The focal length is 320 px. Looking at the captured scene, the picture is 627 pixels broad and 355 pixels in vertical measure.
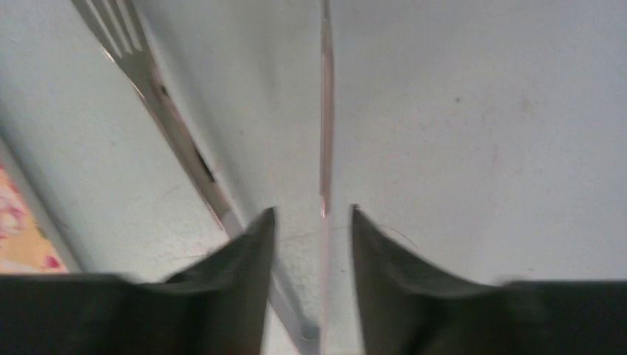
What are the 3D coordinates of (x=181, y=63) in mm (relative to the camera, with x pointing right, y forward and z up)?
(-65, 153, 55)

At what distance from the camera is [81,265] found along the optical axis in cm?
20.7

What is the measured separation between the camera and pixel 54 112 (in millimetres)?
160

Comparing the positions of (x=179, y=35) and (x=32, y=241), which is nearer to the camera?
(x=179, y=35)

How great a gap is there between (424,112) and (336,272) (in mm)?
123

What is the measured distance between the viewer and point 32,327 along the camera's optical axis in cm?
3.1

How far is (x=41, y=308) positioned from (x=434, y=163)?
18.4 centimetres

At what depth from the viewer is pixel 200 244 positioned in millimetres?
205

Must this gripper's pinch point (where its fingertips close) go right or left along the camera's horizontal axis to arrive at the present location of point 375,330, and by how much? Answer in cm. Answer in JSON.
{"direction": "right", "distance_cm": 1.7}

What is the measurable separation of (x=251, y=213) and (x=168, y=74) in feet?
0.293

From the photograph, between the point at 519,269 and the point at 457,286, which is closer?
the point at 457,286

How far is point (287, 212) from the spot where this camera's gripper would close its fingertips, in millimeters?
50

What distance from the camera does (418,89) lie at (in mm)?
165

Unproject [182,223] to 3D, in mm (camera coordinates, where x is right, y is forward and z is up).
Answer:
(-82, 197, -29)

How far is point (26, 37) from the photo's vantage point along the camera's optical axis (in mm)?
143

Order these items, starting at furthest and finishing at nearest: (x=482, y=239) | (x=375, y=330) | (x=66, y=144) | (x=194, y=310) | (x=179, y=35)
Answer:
1. (x=482, y=239)
2. (x=66, y=144)
3. (x=179, y=35)
4. (x=375, y=330)
5. (x=194, y=310)

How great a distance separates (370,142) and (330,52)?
0.173 feet

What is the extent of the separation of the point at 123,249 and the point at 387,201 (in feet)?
0.563

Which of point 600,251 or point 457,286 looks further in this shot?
point 600,251

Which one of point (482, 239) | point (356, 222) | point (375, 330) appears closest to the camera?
point (375, 330)

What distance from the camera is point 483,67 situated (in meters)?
0.162

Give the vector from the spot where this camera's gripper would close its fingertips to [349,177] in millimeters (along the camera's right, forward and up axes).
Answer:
(21, 39, 17)

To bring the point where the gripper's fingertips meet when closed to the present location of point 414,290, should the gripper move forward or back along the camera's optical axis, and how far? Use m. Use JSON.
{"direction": "back", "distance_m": 0.091}

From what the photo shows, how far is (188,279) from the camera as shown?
7.1 centimetres

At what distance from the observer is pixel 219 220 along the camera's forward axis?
0.646 ft

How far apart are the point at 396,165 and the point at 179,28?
0.434ft

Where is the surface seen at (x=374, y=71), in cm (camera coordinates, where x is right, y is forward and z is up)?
(2.9, 16.0, 5.3)
